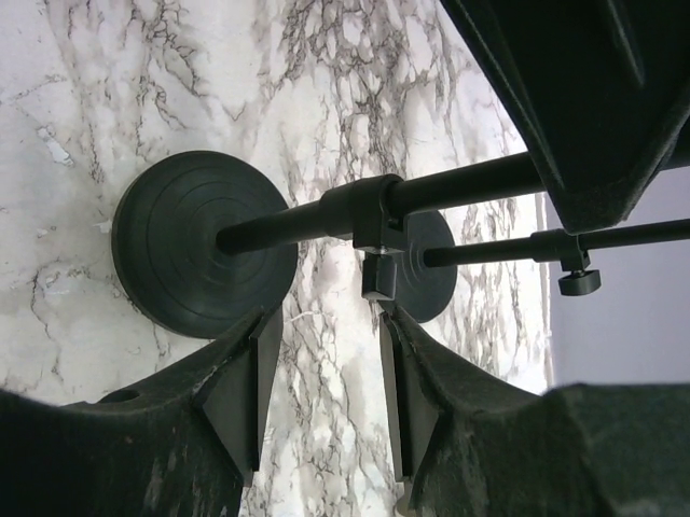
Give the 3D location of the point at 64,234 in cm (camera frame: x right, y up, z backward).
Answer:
(-14.1, 1.4, -20.7)

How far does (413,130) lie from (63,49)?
286 mm

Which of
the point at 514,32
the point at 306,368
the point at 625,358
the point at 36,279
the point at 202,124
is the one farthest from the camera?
the point at 625,358

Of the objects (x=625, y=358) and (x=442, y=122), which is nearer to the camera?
(x=442, y=122)

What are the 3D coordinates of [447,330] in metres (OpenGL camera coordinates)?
(0.098, -0.068, -0.417)

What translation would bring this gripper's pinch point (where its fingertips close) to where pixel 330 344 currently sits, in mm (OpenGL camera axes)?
(-7, -42, -166)

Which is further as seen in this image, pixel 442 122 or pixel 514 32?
pixel 442 122

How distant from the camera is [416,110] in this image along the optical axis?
0.415m

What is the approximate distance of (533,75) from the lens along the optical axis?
9.1cm

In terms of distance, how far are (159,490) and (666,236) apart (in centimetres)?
28.4

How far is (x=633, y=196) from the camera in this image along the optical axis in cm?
9.5

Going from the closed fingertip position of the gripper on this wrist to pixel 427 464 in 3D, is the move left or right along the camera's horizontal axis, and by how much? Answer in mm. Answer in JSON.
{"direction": "right", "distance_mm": 20}

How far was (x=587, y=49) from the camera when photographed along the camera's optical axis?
8.3cm

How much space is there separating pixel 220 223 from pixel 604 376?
1.759 ft

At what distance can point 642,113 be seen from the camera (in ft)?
0.280

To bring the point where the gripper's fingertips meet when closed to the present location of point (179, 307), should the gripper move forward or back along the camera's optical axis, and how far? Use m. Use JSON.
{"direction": "forward", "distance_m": 0.076}

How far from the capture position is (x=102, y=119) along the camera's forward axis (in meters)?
0.224

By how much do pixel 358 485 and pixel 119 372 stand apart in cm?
19.9

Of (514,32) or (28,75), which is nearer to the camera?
(514,32)

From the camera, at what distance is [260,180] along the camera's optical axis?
0.903 feet

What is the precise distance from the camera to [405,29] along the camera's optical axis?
416mm

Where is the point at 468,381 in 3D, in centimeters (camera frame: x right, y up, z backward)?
(2.3, -2.3, -8.1)

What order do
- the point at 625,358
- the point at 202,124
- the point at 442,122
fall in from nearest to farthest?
the point at 202,124
the point at 442,122
the point at 625,358

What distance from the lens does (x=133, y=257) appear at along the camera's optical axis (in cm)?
21.4

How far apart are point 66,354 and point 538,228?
1.837 ft

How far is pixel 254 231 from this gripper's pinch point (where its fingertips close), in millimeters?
83

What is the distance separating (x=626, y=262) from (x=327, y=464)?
460 mm
